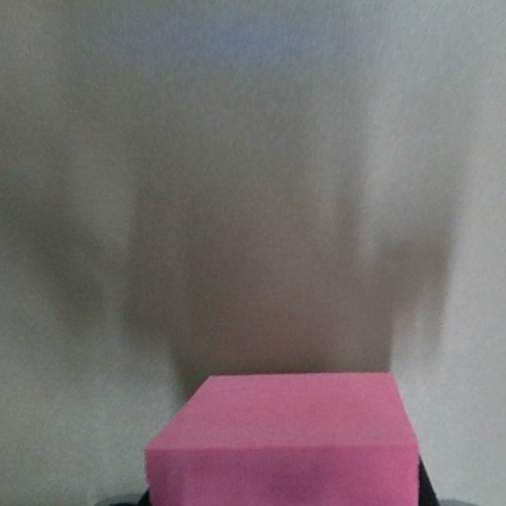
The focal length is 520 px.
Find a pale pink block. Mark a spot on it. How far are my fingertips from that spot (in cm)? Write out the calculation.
Where the fingertips would meet: at (299, 486), depth ~ 16.4 cm
Pale pink block: at (284, 475), depth ~ 11.3 cm
Forward = object depth - fingertip depth = 11.3 - 16.4 = -5.1 cm
Right of the fingertips ~ 0.0 cm
Down from the fingertips ~ -2.2 cm
Total distance = sqrt(forward**2 + right**2 + down**2) = sqrt((-5.1)**2 + 0.0**2 + (-2.2)**2) = 5.6 cm
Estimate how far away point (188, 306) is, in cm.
16.5
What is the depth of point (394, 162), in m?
0.159
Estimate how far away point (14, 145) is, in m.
0.147
